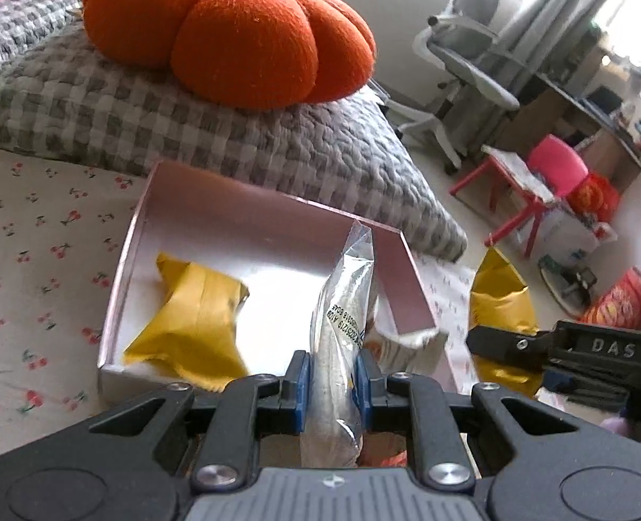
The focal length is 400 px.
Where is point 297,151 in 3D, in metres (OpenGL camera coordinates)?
(-0.024, 0.113, -0.398)

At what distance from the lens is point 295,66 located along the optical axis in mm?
328

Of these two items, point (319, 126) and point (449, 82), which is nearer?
point (319, 126)

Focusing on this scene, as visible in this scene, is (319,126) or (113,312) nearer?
(113,312)

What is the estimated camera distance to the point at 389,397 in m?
0.101

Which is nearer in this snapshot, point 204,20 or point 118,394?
point 118,394

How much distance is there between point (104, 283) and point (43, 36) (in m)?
0.448

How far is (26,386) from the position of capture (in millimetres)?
180

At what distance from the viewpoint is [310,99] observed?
0.399 m

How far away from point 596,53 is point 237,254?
8.674 ft

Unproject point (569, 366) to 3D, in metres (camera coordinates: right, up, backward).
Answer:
(0.114, -0.048, -0.151)

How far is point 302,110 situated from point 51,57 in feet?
0.962

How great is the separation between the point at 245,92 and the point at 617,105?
226.0cm

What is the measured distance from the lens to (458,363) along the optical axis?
37.6 centimetres

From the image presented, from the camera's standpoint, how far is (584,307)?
145.0 centimetres

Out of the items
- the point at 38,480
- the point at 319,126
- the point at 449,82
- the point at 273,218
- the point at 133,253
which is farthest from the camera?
the point at 449,82

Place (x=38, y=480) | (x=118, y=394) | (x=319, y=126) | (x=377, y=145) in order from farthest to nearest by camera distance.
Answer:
1. (x=377, y=145)
2. (x=319, y=126)
3. (x=118, y=394)
4. (x=38, y=480)

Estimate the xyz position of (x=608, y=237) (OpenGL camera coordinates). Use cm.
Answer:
(125.0, 10.4, -137.7)

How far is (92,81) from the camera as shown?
300 millimetres

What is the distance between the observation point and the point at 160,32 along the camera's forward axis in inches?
11.26

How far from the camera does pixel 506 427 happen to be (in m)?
0.070

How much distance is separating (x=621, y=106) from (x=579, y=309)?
42.95 inches

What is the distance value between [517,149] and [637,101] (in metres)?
0.821
